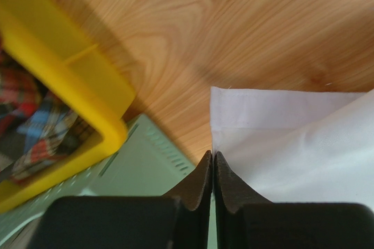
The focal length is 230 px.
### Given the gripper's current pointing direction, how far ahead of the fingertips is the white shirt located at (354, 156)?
1.9 cm in the pointing direction.

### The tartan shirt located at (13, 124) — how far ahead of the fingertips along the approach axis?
Looks like 2.4 cm.

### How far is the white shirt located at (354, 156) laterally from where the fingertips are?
About 11.7 cm to the right.

